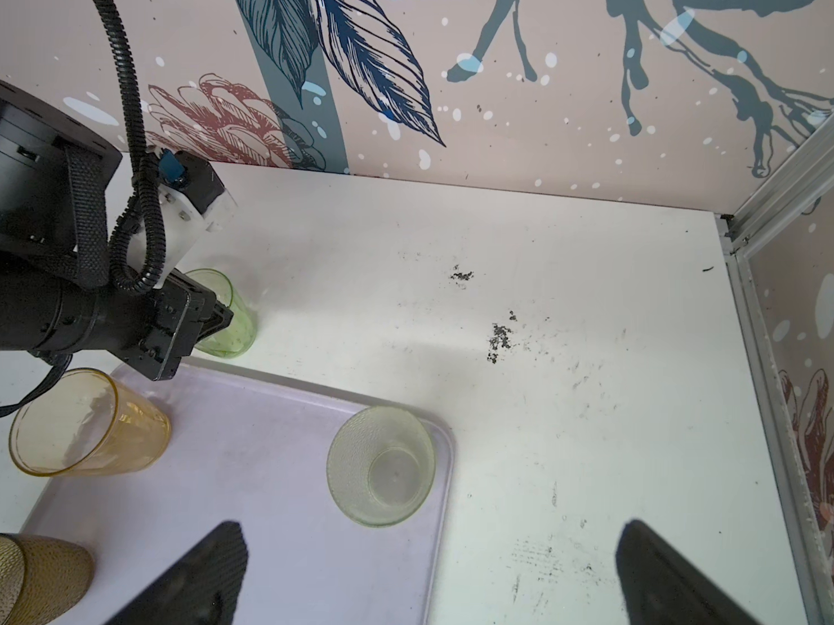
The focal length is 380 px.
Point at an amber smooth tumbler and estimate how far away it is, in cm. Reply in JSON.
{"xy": [105, 442], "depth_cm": 30.7}
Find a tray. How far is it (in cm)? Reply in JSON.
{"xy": [334, 599], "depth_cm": 33.6}
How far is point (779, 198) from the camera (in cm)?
47.0
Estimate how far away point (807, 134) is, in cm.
42.8
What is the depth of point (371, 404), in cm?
41.1
